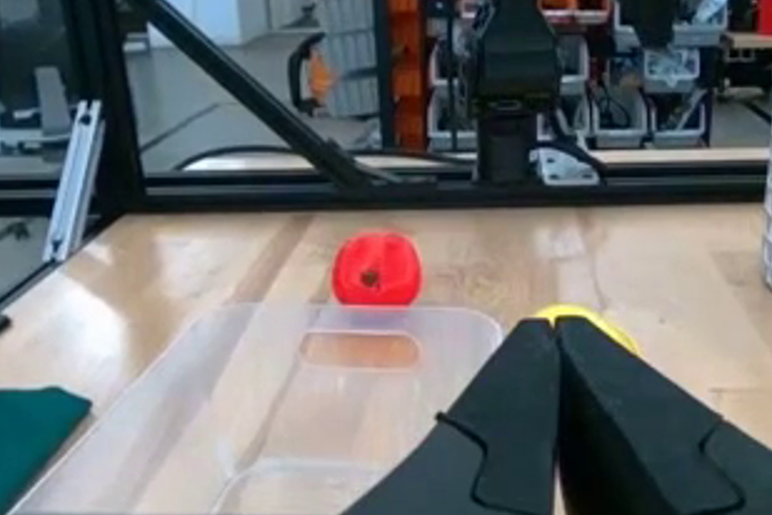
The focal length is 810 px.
the red fruit width (real) (centimetres) ... 5.7
the red fruit depth value (centimetres) ... 52.6
